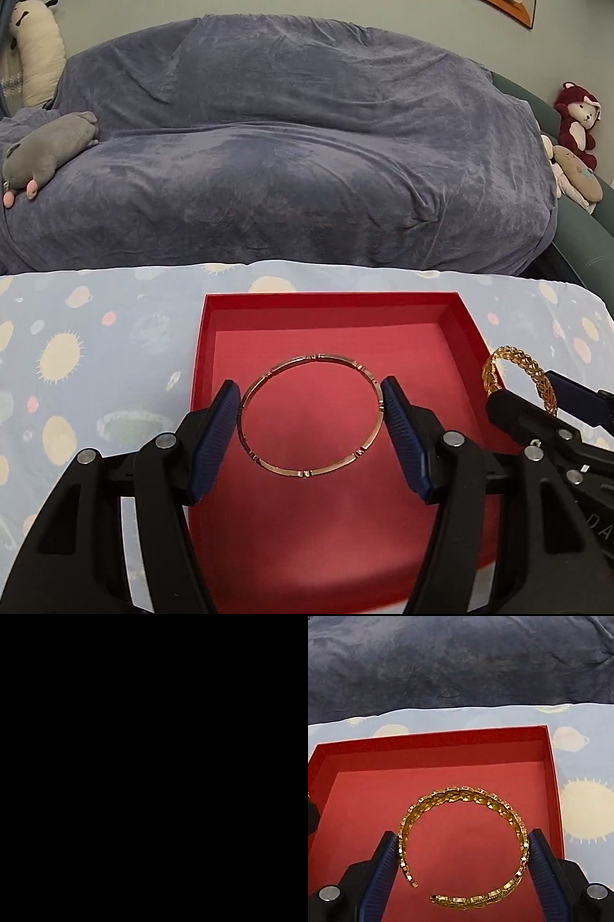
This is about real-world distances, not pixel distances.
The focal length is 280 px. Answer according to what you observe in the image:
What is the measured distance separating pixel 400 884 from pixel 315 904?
0.564 ft

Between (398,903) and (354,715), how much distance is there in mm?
768

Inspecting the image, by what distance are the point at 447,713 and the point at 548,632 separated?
0.449 meters

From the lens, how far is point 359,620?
81.7 centimetres

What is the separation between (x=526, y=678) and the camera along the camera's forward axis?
726 mm

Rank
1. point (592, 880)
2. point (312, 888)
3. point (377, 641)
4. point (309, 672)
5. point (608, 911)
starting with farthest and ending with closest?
point (309, 672) → point (377, 641) → point (312, 888) → point (592, 880) → point (608, 911)

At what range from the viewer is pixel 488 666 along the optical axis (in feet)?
2.312

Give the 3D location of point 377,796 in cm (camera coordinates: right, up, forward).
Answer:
(-8.7, -2.9, 28.8)

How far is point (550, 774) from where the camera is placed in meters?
0.223

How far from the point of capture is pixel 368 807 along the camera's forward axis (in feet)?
0.924

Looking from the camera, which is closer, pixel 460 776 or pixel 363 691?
pixel 460 776

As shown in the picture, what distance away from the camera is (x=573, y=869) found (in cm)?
8.4

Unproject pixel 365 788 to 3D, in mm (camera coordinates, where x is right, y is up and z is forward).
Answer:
(-103, -21, 298)

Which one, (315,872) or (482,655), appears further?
(482,655)

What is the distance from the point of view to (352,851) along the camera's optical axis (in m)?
0.253

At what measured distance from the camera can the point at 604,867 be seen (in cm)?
19.9

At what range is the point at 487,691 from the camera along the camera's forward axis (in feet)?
2.525

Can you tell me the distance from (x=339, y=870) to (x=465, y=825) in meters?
0.128

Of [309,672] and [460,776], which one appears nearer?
[460,776]

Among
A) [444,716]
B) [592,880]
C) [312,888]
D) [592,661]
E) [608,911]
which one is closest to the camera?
[608,911]

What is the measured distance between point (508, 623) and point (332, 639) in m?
0.537

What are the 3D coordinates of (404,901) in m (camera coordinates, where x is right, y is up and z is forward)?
(-0.047, -0.109, 0.215)
